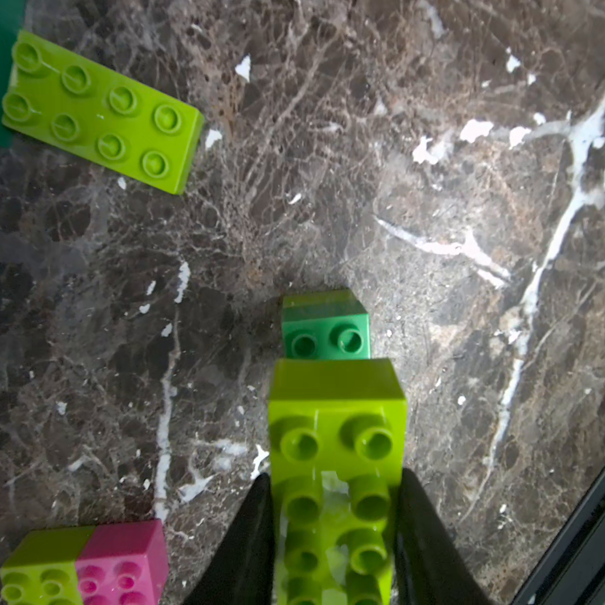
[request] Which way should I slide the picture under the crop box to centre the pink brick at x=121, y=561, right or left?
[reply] right
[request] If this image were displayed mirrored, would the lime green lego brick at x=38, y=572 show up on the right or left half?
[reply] right
